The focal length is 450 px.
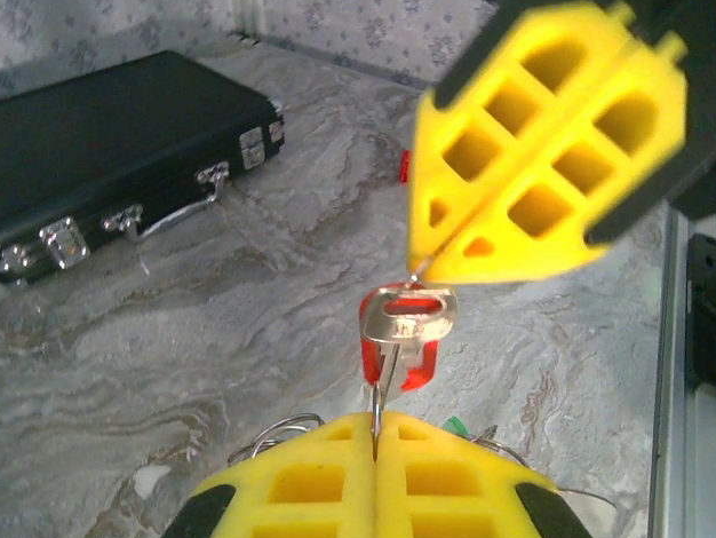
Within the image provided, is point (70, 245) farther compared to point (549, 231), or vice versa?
point (70, 245)

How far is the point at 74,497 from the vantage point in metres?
0.272

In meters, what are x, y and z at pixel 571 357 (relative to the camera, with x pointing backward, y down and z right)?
(-0.361, 0.072, 0.174)

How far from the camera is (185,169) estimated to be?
419mm

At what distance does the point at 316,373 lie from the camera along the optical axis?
338 mm

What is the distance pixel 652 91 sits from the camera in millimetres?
83

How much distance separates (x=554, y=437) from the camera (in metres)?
0.314

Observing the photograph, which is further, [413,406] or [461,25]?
[461,25]

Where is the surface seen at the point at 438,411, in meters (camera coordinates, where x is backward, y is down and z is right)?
(-0.323, 0.103, 0.058)

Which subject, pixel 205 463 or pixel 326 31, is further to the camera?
pixel 326 31

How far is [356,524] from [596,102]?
8.5cm

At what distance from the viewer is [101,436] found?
0.297 meters

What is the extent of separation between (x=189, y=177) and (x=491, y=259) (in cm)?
39.0

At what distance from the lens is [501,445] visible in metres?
0.307

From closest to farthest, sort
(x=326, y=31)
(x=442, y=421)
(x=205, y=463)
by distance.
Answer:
(x=205, y=463)
(x=442, y=421)
(x=326, y=31)

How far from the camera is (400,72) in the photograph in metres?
0.744

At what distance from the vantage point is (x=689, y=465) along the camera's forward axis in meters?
0.307

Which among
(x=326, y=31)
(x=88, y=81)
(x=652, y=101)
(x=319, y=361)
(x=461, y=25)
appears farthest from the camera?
(x=326, y=31)

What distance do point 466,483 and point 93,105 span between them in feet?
1.677

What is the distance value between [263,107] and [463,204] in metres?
0.418

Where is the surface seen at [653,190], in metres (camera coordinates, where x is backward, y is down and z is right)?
(-0.084, -0.015, 0.057)

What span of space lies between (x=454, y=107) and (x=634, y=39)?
35 millimetres

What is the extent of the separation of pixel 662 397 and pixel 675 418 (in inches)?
0.66
